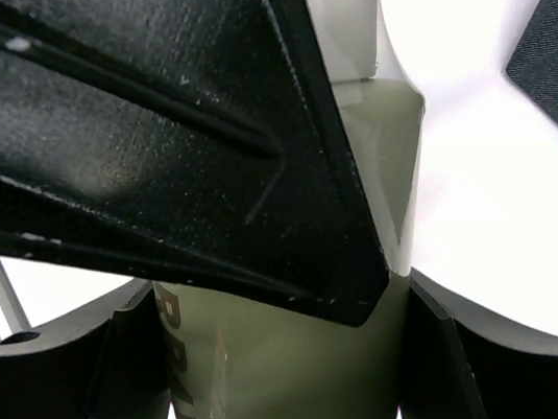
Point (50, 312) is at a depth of 30.8 cm.
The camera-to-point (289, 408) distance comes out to 9.0 cm.
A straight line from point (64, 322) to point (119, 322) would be 1.1 cm long.
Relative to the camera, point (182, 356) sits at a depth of 9.3 cm.
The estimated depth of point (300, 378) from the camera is 8.8 cm.
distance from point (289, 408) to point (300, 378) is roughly 0.8 cm
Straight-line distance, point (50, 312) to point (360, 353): 29.2 cm.
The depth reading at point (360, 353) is 9.1 cm.
